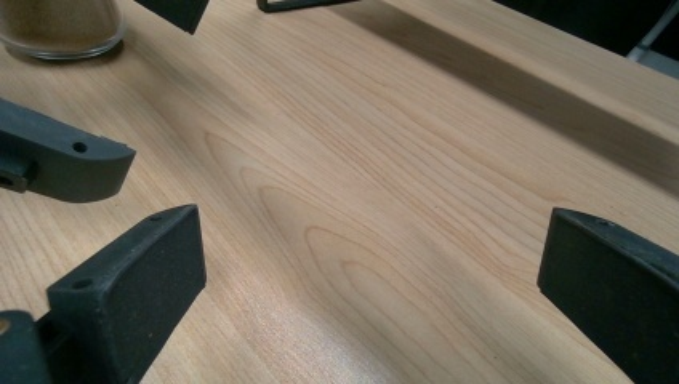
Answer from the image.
The spot at pixel (465, 82) closer than the spot at pixel (546, 143)? Answer yes or no.

No

The spot at pixel (580, 152) closer than the spot at pixel (610, 68)? Answer yes or no.

Yes

The spot at pixel (602, 165) closer than the spot at pixel (385, 349)? Answer yes or no.

No

